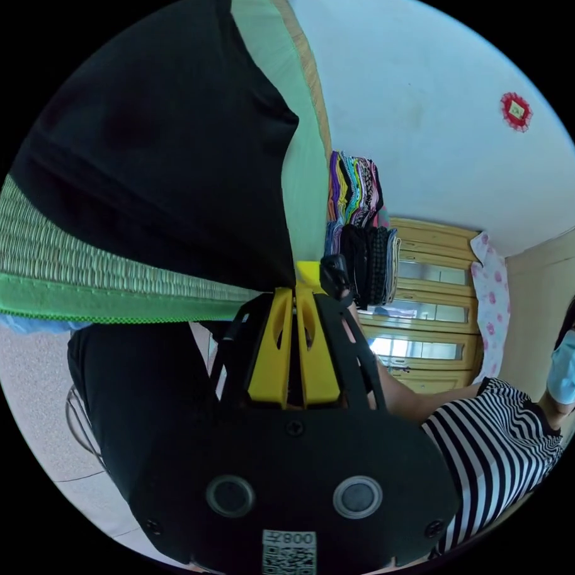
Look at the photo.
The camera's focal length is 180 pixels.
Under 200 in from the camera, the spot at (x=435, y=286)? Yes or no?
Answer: yes
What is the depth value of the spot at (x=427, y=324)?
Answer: Somewhere near 198.7 cm.
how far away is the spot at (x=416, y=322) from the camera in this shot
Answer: 202.8 cm from the camera.
